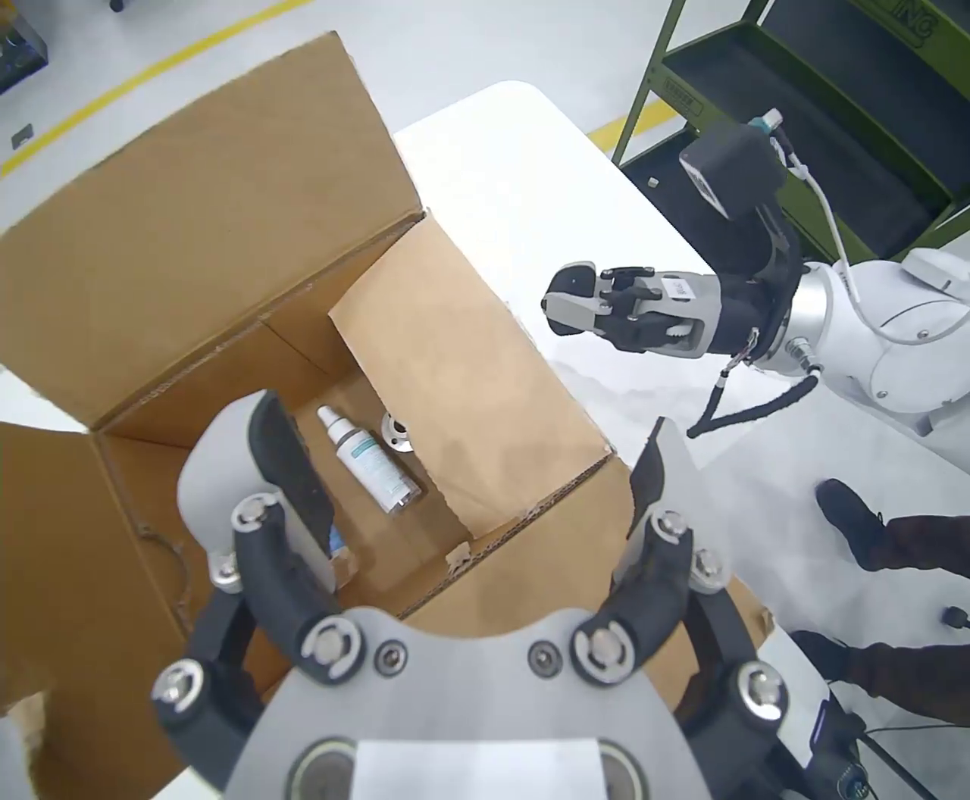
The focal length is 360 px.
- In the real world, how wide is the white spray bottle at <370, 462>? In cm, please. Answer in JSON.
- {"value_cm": 4.1}
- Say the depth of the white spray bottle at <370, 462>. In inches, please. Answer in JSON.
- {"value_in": 14.1}
